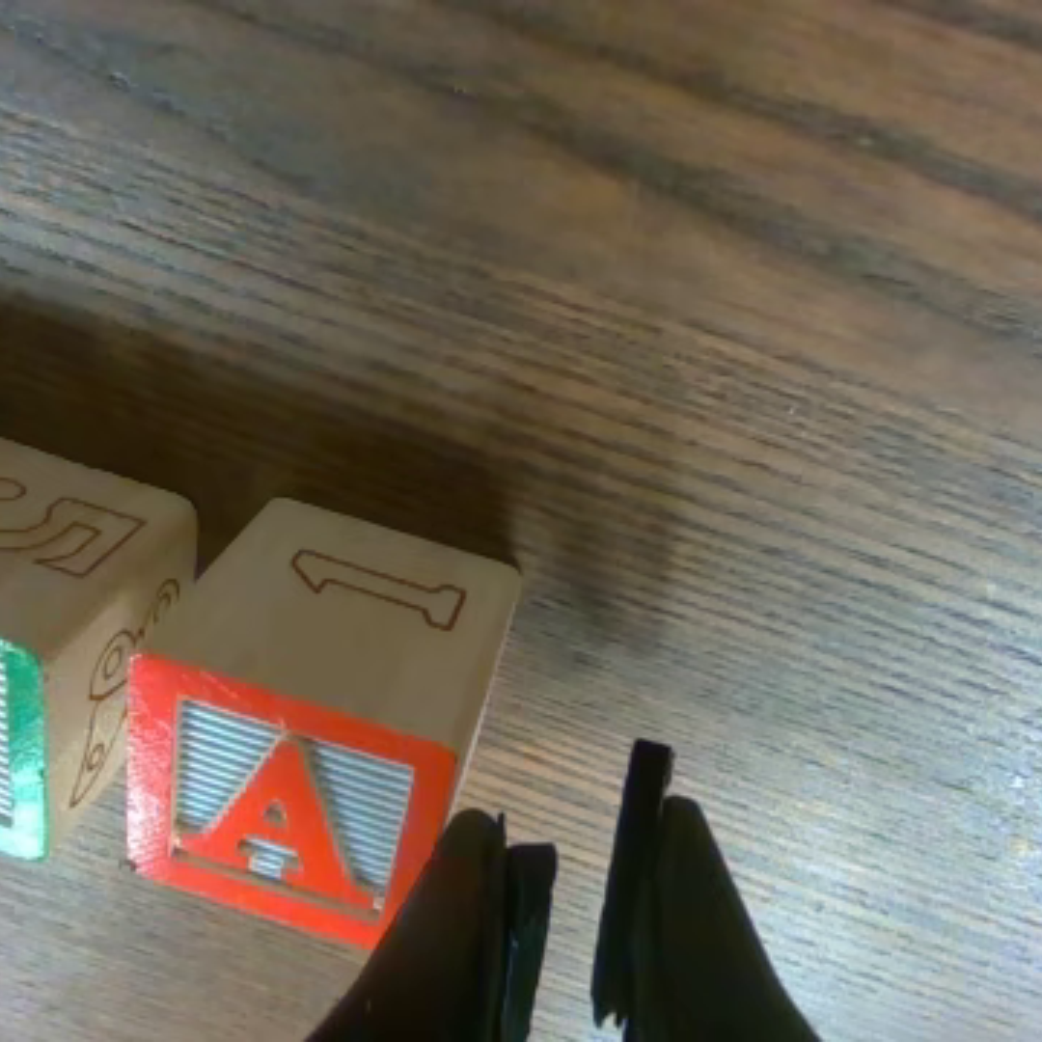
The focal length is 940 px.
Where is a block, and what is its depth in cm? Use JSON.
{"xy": [314, 667], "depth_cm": 8.7}
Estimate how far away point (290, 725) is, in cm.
8.4
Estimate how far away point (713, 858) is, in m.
0.08
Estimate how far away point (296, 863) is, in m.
0.09
